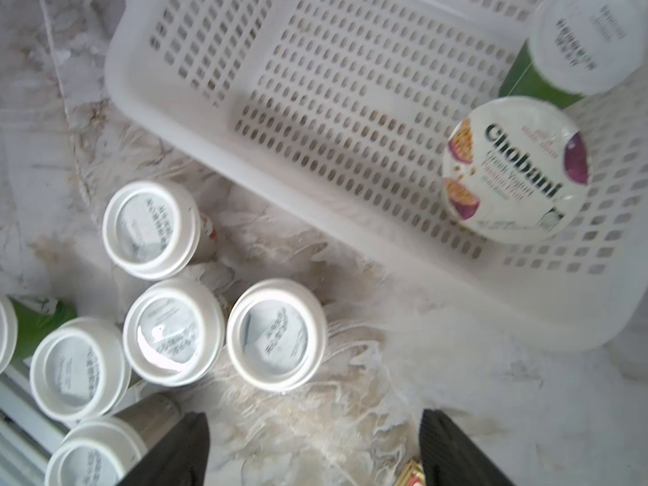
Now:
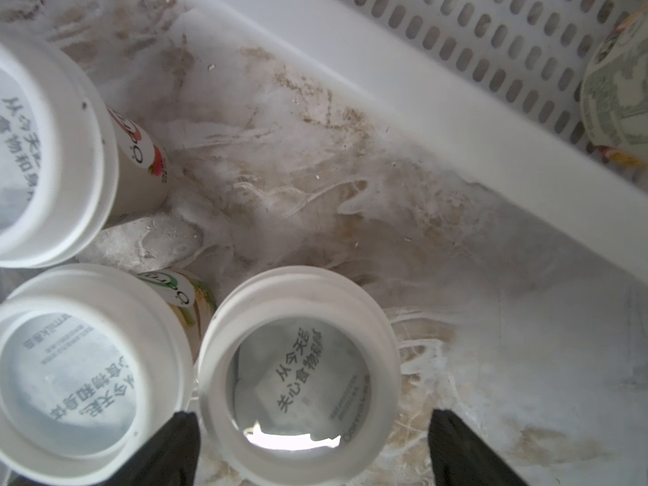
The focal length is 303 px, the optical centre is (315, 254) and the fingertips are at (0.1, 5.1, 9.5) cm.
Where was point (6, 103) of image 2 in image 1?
[159, 208]
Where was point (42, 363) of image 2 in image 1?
[155, 325]
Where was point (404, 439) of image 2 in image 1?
[357, 413]
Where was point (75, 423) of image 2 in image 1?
[166, 356]
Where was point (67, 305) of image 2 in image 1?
[174, 293]
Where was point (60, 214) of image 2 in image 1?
[175, 253]
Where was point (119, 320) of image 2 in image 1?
[195, 301]
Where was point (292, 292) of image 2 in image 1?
[272, 287]
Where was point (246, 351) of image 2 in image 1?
[252, 324]
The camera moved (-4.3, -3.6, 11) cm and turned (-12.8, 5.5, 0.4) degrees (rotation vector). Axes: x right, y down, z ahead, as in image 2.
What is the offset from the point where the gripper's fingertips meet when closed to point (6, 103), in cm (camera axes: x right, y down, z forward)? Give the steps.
Same point in image 1: (159, 208)
Lens distortion: small
Corrected for the turn = (159, 208) rotated by (12.8, -5.5, -0.4) degrees = (108, 131)
Shift in x = 108 - 6 = 102 px
Pixels from centre = 108 - 315 = -207 px
Depth = (focal length × move right - pixels from centre × move ahead) / shift = (303 × (-4.3) - (-207) × 11) / 102 = (-1302.9 - (-2277)) / 102 = 974.1 / 102 = 9.6 cm
Right of the camera ≈ -9.8 cm
Down from the camera ≈ -4.5 cm
Offset = (right, down, depth) - fingertips = (-9.8, -4.5, 9.6) - (0.1, 5.1, 9.5) = (-9.9, -9.6, 0.1) cm
Between the fingers? no
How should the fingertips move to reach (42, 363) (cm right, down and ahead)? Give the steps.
Same point in image 1: (155, 325)
Lens distortion: small
Corrected for the turn = (155, 325) rotated by (12.8, -5.5, -0.4) degrees = (121, 259)
Shift in y = 259 - 363 = -104 px
Pixels from centre = 259 - 254 = 5 px
Depth = (focal length × move down - pixels from centre × move ahead) / shift = (303 × (-3.6) - 5 × 11) / (-104) = (-1090.8 - 55) / (-104) = -1145.8 / (-104) = 11.0 cm
Right of the camera ≈ -10.0 cm
Down from the camera ≈ 3.7 cm
Offset = (right, down, depth) - fingertips = (-10.0, 3.7, 11.0) - (0.1, 5.1, 9.5) = (-10.1, -1.4, 1.5) cm
Between the fingers? no
